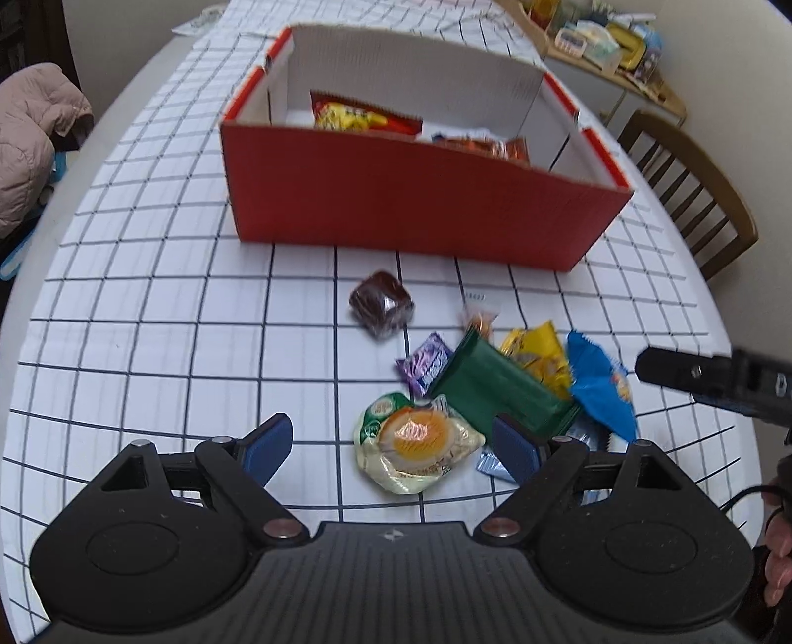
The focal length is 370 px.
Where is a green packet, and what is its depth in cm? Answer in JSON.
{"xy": [479, 381], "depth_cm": 22.0}
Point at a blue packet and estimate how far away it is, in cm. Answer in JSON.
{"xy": [600, 388], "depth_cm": 20.6}
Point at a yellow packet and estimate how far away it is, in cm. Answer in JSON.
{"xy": [537, 349], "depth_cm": 21.8}
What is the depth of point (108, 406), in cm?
18.7
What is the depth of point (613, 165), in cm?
23.2
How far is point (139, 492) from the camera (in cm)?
6.0
